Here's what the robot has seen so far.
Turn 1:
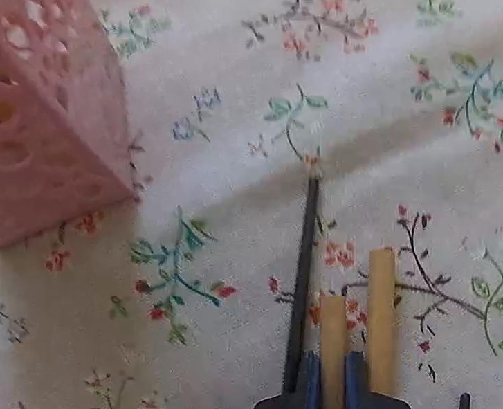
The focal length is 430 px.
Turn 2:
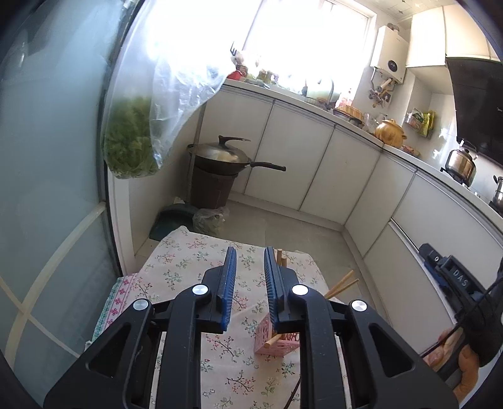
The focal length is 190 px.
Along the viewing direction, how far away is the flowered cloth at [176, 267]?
Roughly 45.0 centimetres from the viewpoint.
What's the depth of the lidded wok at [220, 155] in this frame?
The camera is 90.6 centimetres from the lidded wok at [220, 155].
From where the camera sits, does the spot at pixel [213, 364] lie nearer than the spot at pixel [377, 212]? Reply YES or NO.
YES
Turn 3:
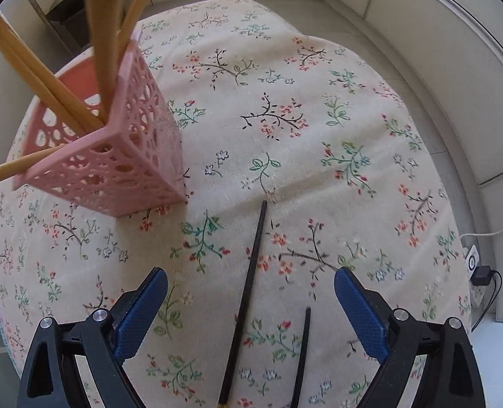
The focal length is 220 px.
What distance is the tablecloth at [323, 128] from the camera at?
Close to 17.2 centimetres.
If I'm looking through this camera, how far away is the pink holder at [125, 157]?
8.2 centimetres from the camera.
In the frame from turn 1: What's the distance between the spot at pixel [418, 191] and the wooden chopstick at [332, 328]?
Roughly 5.5 centimetres in a straight line.
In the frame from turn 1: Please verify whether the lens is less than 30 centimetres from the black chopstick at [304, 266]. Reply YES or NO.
YES
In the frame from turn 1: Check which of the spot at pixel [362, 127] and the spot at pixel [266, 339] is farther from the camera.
The spot at pixel [362, 127], I'd say.
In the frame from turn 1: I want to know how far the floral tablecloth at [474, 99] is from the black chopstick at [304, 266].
I get 9.5 centimetres.
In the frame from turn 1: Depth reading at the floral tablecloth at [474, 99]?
Looks like 14.9 centimetres.
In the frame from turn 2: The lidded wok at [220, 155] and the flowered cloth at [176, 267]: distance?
They're about 60.5 centimetres apart.
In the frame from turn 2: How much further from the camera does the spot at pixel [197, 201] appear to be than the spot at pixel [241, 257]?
Roughly 52.3 centimetres.
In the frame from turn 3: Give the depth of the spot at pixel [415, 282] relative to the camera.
Depth: 13.6 centimetres.
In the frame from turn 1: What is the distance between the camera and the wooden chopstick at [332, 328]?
Roughly 12.4 centimetres from the viewpoint.
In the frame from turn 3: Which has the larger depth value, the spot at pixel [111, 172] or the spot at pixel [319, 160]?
The farther one is the spot at pixel [319, 160].
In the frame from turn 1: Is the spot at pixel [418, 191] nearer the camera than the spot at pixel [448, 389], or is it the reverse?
That would be the spot at pixel [448, 389].
